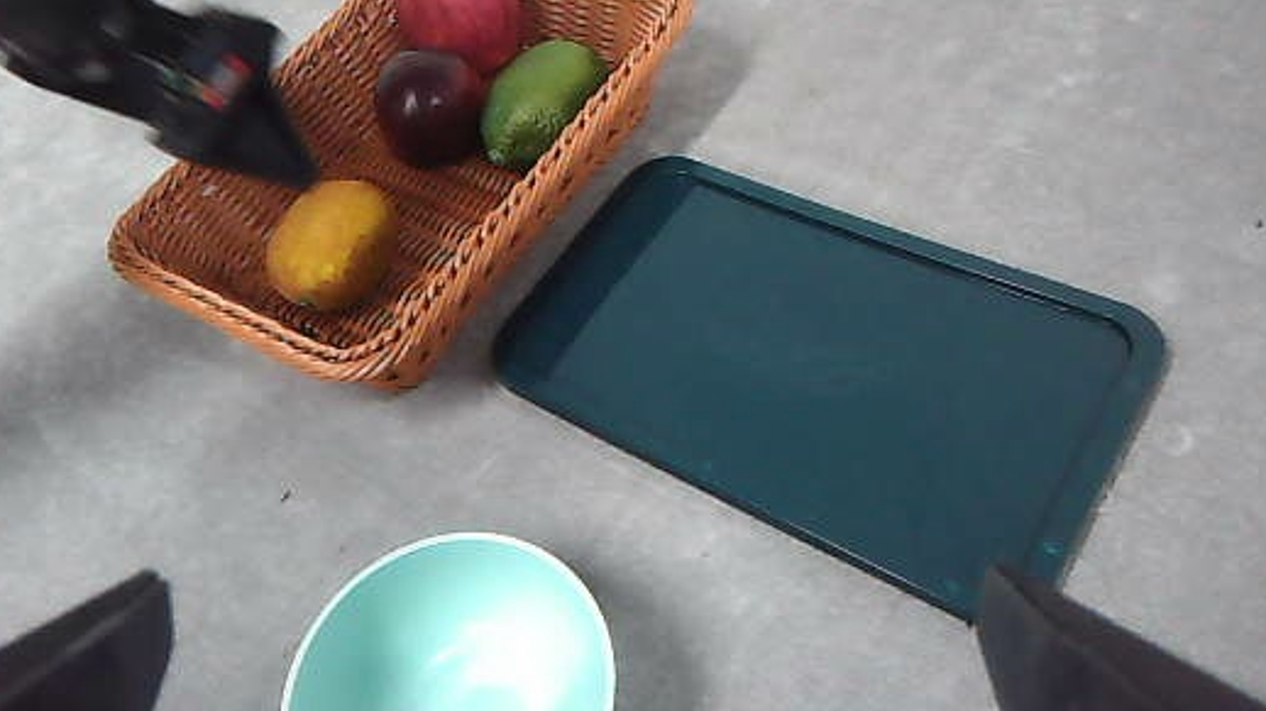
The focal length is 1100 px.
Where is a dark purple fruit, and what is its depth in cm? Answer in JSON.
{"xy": [426, 91], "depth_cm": 56.6}
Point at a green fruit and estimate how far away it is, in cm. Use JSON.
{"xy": [546, 84], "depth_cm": 55.7}
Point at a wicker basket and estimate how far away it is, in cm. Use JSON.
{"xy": [189, 243], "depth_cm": 57.7}
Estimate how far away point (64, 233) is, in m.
0.655
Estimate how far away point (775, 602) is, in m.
0.436
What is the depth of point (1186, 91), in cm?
55.2
